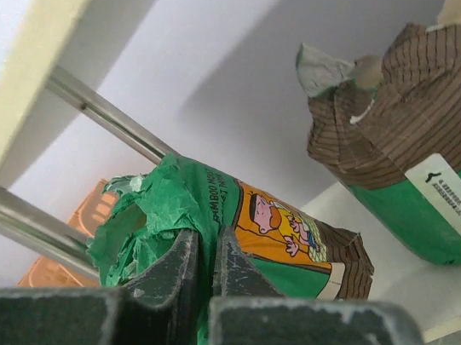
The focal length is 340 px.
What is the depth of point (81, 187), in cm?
50.1
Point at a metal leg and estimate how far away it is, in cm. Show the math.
Location: (4, 213)
Edge pixels: (35, 250), (52, 216)
Apparent span = sqrt((52 - 35)^2 + (250 - 216)^2) = 38 px
True span ≈ 2.3 cm
Depth = focal length * true span / apparent span = 340 * 2.3 / 38 = 20.6 cm
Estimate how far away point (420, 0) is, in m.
0.352
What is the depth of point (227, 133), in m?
0.451
